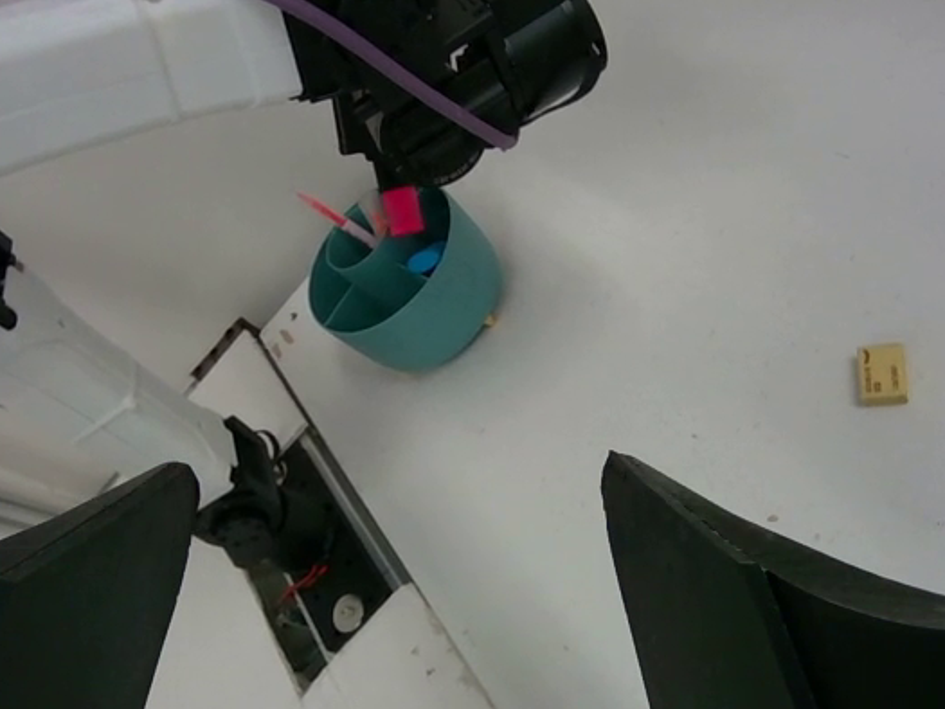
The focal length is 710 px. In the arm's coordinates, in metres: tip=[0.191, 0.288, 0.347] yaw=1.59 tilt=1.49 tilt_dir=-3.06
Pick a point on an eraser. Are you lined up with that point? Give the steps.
Eraser: pixel (881, 373)
Where the gripper would land if lowered vertically: (771, 703)
Gap right in the picture ≈ 0.105 m
Gap up in the picture ≈ 0.157 m
Picture right, in the arm's axes = (cos(yaw), sin(yaw)) = (cos(1.59), sin(1.59)) = (-0.019, 1.000)
Picture up, in the arm's axes = (-sin(yaw), cos(yaw)) = (-1.000, -0.019)
Move = gap right · picture right + gap up · picture up = 0.105 · (-0.019, 1.000) + 0.157 · (-1.000, -0.019) = (-0.159, 0.102) m
Goal = tip + move = (0.191, 0.288) + (-0.159, 0.102) = (0.032, 0.390) m
Distance to move = √((-0.159)² + 0.102²) = 0.189 m
Lined up (within 0.02 m)? 0.189 ≥ 0.02, so no
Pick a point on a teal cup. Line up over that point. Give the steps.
Teal cup: pixel (409, 323)
Where the gripper would land if lowered vertically: (771, 703)
Gap right in the picture ≈ -0.167 m
Gap up in the picture ≈ 0.271 m
Picture right, in the arm's axes = (cos(yaw), sin(yaw)) = (cos(1.59), sin(1.59)) = (-0.019, 1.000)
Picture up, in the arm's axes = (-sin(yaw), cos(yaw)) = (-1.000, -0.019)
Move = gap right · picture right + gap up · picture up = -0.167 · (-0.019, 1.000) + 0.271 · (-1.000, -0.019) = (-0.268, -0.172) m
Goal = tip + move = (0.191, 0.288) + (-0.268, -0.172) = (-0.077, 0.116) m
Distance to move = √((-0.268)² + (-0.172)²) = 0.318 m
Lined up before moving (within 0.02 m)? 0.318 ≥ 0.02, so no
